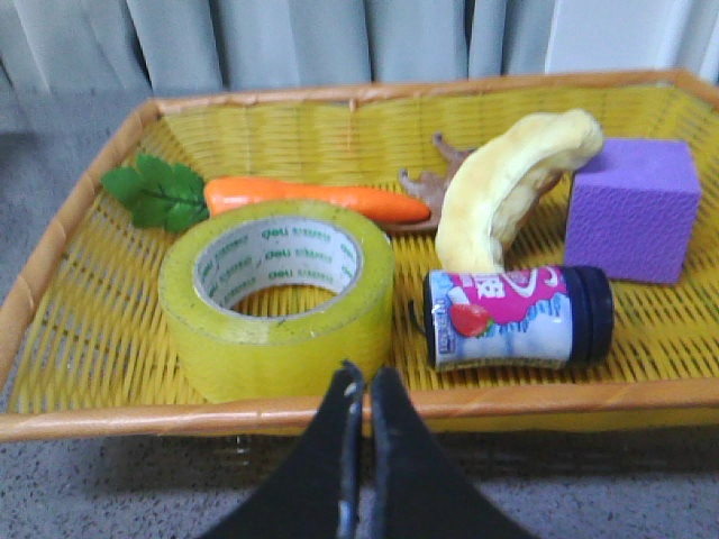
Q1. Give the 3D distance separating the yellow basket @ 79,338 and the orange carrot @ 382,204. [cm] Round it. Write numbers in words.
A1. eighteen centimetres

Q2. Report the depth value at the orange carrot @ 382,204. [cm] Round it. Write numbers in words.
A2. thirty-four centimetres

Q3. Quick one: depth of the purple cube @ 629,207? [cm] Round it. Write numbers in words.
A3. twenty-nine centimetres

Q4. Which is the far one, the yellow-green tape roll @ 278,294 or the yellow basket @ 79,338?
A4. the yellow-green tape roll

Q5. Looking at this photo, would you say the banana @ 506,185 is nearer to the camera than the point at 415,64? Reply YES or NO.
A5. YES

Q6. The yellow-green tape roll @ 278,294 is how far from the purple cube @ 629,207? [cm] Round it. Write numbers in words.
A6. twenty centimetres

